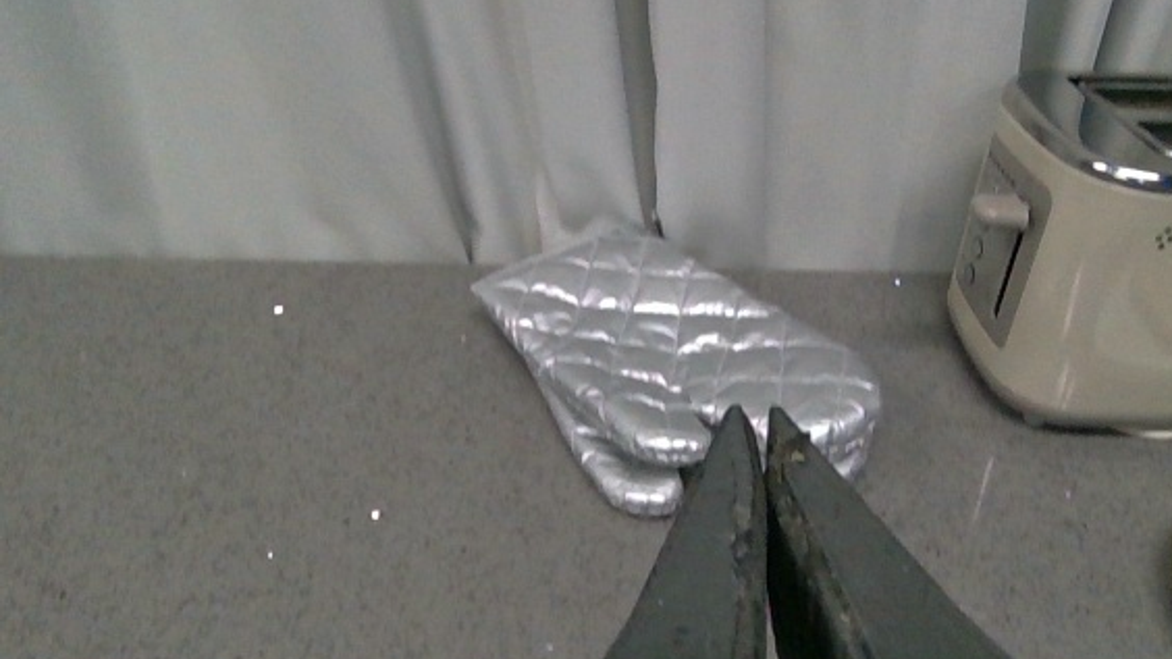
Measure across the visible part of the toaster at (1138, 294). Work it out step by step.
Actual size: about 22.5 cm
Edge pixels: (1138, 77), (1138, 431)
Size in the image = 431 - 77 = 354 px
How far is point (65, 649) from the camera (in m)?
0.382
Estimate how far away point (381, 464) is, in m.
0.487
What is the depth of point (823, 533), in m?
0.074
